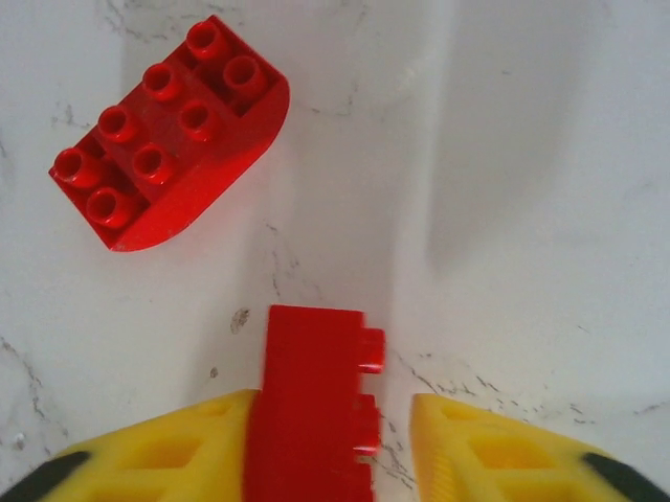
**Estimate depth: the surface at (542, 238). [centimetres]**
10.7

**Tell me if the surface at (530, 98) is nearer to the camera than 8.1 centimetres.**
Nope.

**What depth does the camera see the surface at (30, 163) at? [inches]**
5.4

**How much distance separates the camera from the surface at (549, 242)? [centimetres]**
10.7

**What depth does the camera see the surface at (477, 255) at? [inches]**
4.3

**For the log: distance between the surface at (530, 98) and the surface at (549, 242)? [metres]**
0.041

